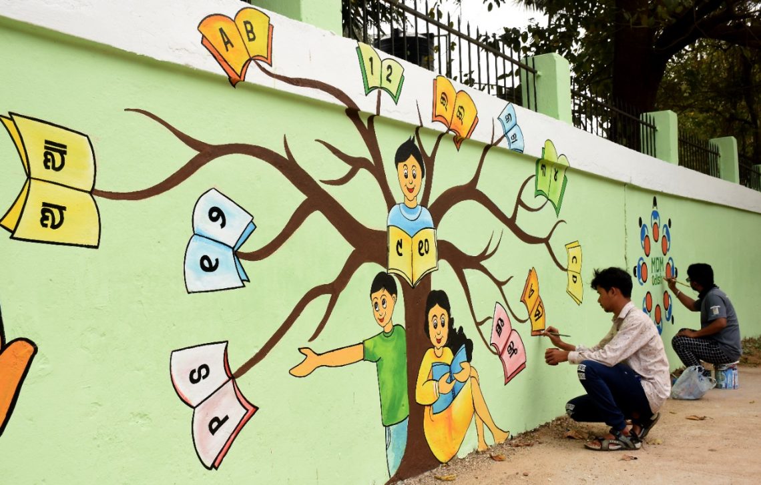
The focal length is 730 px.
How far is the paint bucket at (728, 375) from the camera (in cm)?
733.2
